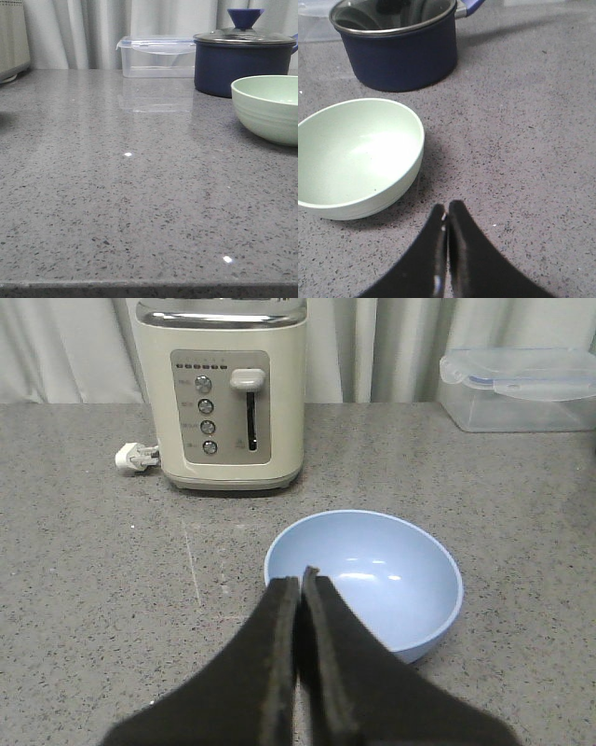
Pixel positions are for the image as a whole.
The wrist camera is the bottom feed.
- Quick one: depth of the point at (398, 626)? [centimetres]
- The point at (398, 626) sits about 33.6 centimetres away.
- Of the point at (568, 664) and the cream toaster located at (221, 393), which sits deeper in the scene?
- I'd go with the cream toaster located at (221, 393).
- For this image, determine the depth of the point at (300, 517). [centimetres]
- 45.2 centimetres.
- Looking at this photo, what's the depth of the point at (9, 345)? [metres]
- 0.625 metres from the camera.
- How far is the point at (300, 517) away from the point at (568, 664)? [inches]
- About 9.7 inches, straight-line.
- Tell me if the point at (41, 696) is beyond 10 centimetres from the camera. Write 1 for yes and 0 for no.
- 1
